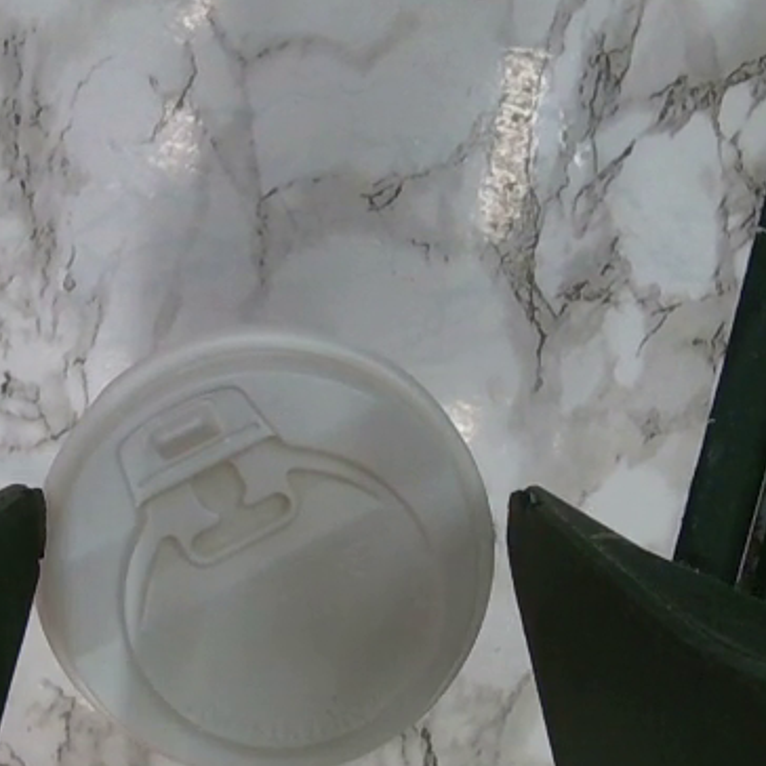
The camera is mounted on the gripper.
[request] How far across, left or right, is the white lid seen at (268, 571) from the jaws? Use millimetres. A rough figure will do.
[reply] 1 millimeter left, approximately.
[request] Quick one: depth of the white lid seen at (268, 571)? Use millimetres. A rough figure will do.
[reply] Its depth is about 152 millimeters.
